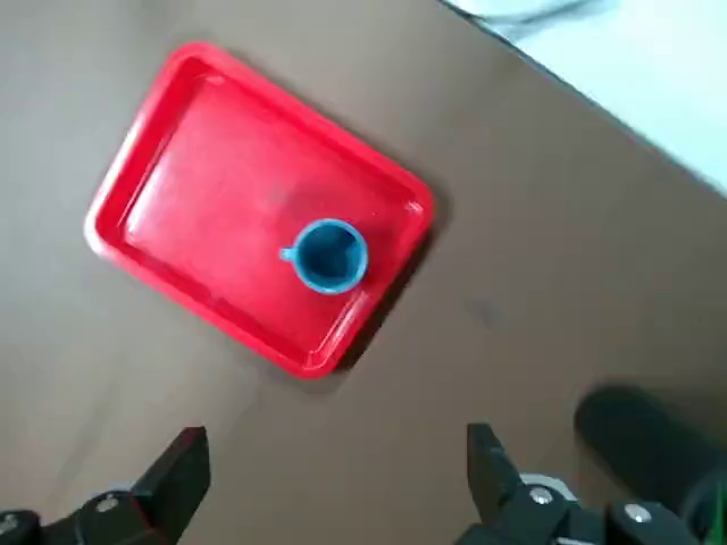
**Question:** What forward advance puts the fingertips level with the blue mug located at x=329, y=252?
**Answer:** About 36.7 centimeters, forward only.

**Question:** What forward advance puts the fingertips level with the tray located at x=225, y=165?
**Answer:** About 37.3 centimeters, forward only.

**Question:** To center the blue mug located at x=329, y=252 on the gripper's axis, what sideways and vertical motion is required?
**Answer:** You'd move 3.4 centimeters left and 3.8 centimeters up.

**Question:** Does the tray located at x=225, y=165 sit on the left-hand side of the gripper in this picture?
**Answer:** Yes.

